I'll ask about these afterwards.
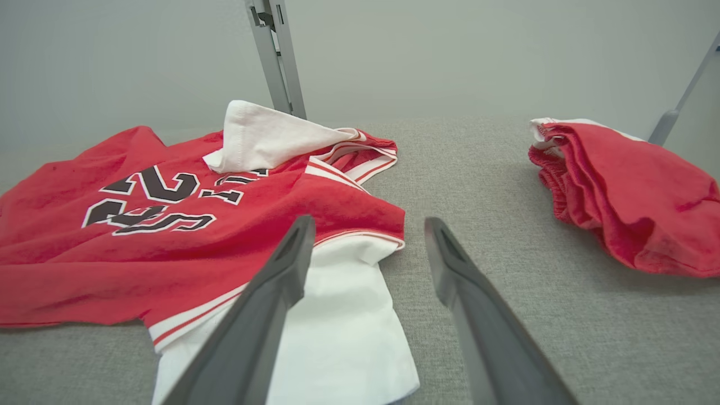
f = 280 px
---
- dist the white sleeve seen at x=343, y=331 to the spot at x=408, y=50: 0.612 meters.
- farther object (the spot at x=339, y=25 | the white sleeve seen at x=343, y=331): The spot at x=339, y=25.
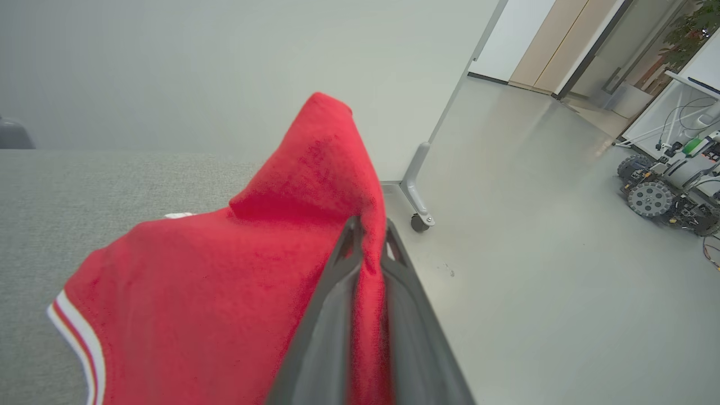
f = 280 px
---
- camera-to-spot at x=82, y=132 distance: 0.522 meters.
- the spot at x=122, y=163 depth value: 0.308 meters.
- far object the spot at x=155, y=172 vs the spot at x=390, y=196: The spot at x=390, y=196.
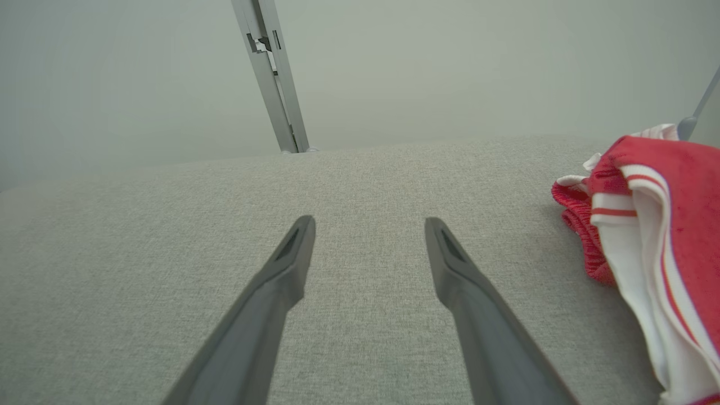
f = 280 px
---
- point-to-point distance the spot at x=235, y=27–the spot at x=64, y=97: 0.473 meters.
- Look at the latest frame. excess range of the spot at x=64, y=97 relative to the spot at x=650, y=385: 0.492 meters.
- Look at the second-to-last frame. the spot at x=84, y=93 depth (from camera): 0.477 meters.
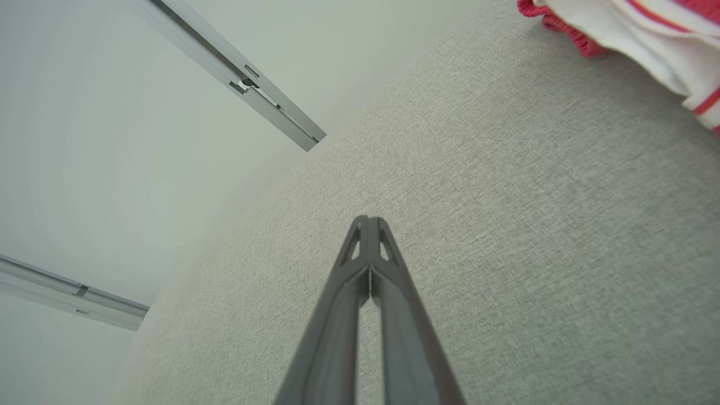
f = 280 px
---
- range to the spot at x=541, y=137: 0.165 meters.
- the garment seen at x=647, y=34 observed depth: 0.113 meters.
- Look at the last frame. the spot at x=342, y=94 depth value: 0.474 meters.
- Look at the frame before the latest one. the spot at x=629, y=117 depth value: 0.635 meters.
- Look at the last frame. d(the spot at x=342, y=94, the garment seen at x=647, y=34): 0.408 meters.
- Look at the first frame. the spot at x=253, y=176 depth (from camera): 0.268 meters.
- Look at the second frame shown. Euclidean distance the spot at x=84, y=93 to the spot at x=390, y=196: 0.842 meters.
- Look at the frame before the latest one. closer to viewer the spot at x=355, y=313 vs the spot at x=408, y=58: The spot at x=355, y=313.
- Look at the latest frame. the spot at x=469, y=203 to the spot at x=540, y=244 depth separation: 0.037 meters.
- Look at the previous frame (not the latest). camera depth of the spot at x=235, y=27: 0.551 meters.
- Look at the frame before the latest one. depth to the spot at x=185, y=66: 0.594 meters.
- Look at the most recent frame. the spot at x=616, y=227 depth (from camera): 0.119 meters.
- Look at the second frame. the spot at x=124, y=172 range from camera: 0.297 meters.
